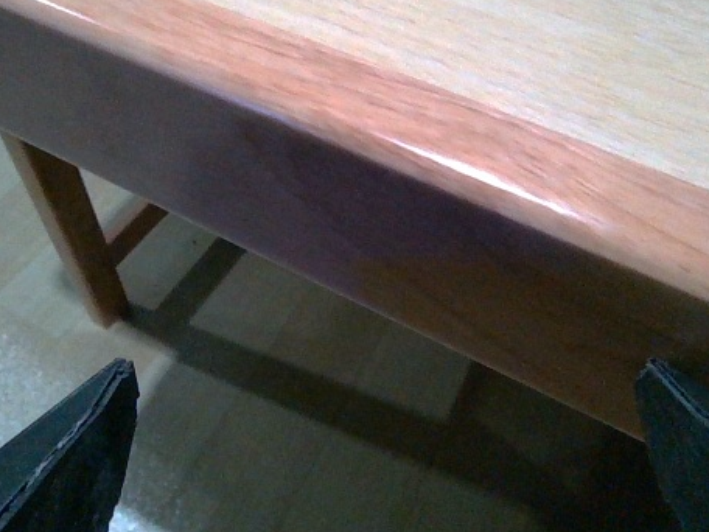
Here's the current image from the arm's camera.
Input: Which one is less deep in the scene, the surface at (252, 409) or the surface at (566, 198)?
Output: The surface at (566, 198) is nearer the lens.
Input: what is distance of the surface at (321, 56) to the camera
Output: About 10.9cm.
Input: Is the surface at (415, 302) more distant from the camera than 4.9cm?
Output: Yep
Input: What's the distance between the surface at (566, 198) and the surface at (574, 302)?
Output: Looks like 1.8cm.
